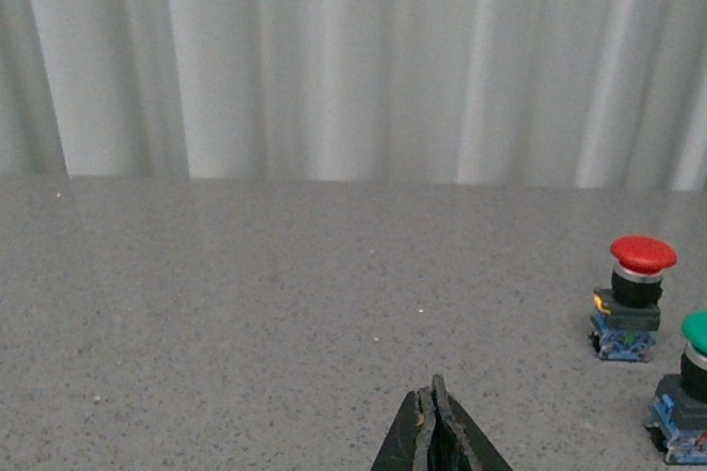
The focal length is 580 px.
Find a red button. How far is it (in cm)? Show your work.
Position in the image: (643, 255)
Edges: (614, 255), (677, 255)
Size in the image = 677 − 614 = 63 px
True size ≈ 3.5 cm
Depth = focal length × true size ÷ size in the image = 580 × 3.5 ÷ 63 = 32.2 cm
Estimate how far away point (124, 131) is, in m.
0.691
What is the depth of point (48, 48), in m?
0.626
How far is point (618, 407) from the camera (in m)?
0.336
